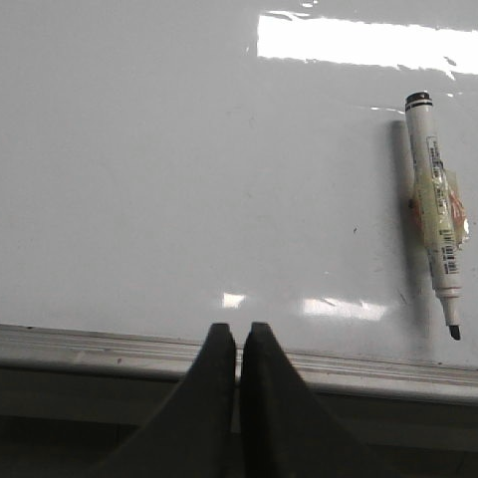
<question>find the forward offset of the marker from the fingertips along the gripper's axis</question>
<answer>6.1 in</answer>
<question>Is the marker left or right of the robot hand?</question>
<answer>right</answer>
